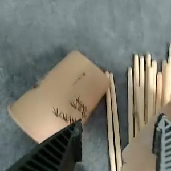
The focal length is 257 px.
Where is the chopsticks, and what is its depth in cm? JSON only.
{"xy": [157, 79], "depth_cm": 27.3}
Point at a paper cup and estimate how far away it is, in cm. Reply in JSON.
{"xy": [57, 95], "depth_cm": 23.4}
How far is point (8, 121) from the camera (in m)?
0.307
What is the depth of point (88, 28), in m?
0.300
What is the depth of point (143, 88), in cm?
27.6
